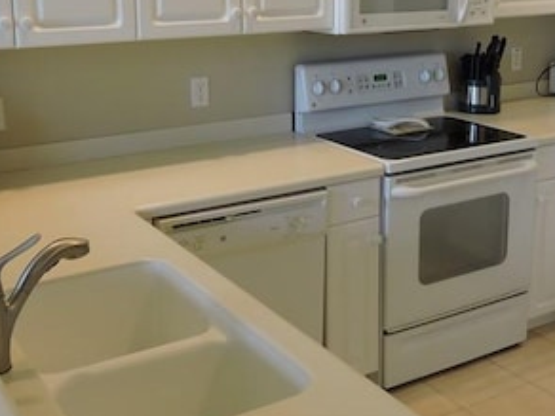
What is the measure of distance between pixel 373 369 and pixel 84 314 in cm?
141

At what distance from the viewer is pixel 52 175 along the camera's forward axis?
2857mm

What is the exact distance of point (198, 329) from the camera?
187cm

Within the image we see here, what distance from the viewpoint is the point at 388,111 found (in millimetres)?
3532

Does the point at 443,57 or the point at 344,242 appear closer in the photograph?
the point at 344,242

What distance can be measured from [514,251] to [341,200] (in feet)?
2.85

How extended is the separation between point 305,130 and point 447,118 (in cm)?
65

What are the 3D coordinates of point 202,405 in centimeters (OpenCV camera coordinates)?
(-14, 38, 170)

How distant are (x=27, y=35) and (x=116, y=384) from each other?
129 centimetres

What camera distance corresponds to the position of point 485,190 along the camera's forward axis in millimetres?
3136

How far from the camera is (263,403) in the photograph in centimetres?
161

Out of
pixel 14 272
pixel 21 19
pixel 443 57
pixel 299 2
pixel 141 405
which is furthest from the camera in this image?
pixel 443 57

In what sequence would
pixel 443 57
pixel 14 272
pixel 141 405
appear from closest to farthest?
pixel 141 405 → pixel 14 272 → pixel 443 57

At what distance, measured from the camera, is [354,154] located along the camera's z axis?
3.04 meters

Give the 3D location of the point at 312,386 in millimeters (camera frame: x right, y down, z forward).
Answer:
(61, 294, 1442)

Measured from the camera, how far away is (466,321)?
3.27 meters

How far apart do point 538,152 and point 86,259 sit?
1.95m

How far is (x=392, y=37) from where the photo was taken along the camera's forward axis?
3.59 meters

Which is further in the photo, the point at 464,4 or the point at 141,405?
the point at 464,4

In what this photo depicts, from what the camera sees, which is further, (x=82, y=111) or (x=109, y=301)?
(x=82, y=111)

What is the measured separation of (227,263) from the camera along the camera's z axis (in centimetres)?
271

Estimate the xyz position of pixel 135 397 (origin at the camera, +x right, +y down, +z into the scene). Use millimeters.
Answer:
(-262, 353, 1662)

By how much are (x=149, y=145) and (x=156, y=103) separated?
0.51ft
